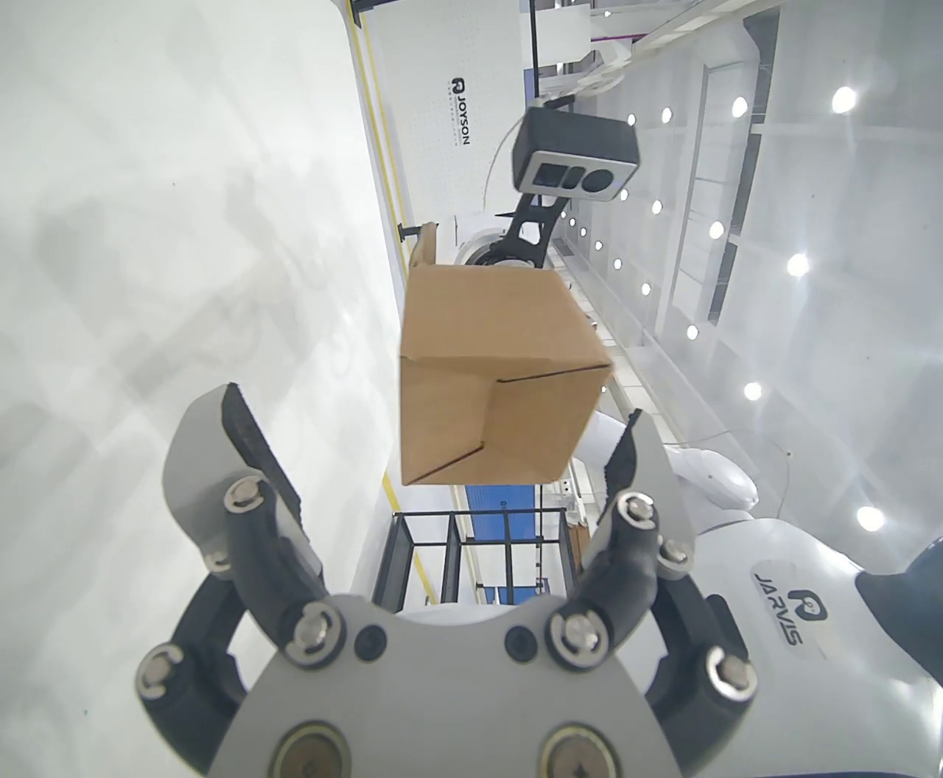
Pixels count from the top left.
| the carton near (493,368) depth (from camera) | 5.0 in. |
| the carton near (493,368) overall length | 4.3 in. |
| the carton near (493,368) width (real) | 3.1 in. |
